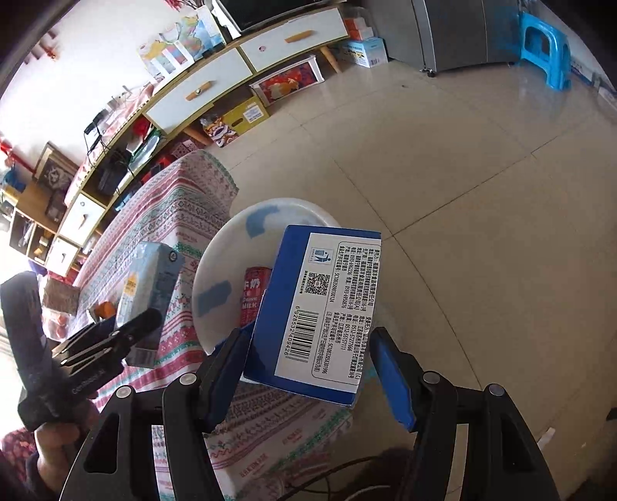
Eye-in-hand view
### Estimate how far from the lens the blue box at x=313, y=322 is. Use centimetres. Leave out the unit.
11.1

### i wonder if the blue box at x=313, y=322 is wider than 4 centimeters
(Y/N)
Y

